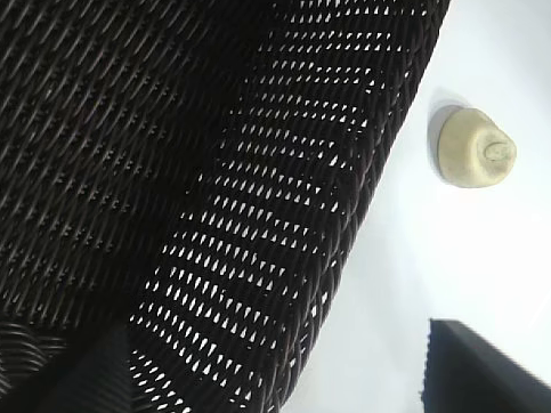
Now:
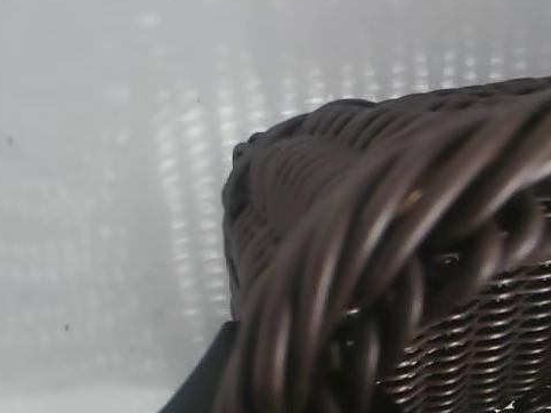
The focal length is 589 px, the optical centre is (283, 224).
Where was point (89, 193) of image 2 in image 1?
out of view
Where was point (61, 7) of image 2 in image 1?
out of view
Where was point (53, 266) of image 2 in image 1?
out of view
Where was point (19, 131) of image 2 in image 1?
out of view
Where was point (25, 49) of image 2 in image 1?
out of view
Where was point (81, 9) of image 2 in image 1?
out of view
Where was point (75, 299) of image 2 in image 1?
out of view
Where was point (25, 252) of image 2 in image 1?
out of view
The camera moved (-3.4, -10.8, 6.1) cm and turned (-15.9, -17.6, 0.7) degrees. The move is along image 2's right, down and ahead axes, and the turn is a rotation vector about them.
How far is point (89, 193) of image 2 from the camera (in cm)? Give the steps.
In image 1: out of view, so can't triangulate
Estimated depth ≈ 19.4 cm
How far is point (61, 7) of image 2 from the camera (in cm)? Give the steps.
In image 1: out of view, so can't triangulate
Estimated depth ≈ 17.5 cm
